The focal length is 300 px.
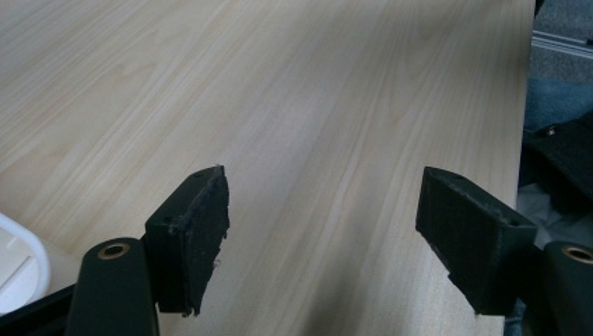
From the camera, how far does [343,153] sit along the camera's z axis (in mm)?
173

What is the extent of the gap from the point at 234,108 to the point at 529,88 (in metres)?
0.295

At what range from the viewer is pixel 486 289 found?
0.070m

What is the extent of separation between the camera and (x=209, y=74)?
0.207 m

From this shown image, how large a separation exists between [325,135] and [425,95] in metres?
0.071

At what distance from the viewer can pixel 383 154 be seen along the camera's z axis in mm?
171

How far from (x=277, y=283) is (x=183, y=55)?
0.172 meters

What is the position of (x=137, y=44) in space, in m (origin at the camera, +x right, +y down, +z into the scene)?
(-0.119, -0.093, 0.226)

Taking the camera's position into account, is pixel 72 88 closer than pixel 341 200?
No

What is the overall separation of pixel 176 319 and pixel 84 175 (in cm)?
9.9

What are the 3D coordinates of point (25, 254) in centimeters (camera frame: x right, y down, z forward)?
(-13.0, 4.1, 14.5)

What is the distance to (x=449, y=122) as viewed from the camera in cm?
18.1

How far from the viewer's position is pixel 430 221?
93 millimetres

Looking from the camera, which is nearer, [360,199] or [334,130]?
[360,199]

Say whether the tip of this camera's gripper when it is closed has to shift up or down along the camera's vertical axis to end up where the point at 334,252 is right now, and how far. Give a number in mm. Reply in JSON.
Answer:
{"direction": "down", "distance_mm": 33}

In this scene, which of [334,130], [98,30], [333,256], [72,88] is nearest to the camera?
[333,256]

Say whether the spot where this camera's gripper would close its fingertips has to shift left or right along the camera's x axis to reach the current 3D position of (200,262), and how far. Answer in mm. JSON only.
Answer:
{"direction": "left", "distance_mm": 34}

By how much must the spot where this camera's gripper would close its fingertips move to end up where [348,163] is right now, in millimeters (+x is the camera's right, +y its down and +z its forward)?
(19, -10, 56)

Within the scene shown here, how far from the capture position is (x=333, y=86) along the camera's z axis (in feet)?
0.652

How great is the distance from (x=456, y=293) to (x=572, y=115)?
262 millimetres

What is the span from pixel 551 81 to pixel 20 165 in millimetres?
454

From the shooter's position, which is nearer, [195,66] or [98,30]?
[195,66]

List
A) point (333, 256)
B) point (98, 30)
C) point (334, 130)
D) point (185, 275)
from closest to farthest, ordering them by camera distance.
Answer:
point (185, 275), point (333, 256), point (334, 130), point (98, 30)

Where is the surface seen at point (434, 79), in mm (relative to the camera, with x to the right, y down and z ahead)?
(91, -59, 199)

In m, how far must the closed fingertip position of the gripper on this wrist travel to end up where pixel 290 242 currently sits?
0.047

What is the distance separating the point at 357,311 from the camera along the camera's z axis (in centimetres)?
13.2

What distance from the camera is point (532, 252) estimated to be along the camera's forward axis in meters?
0.066
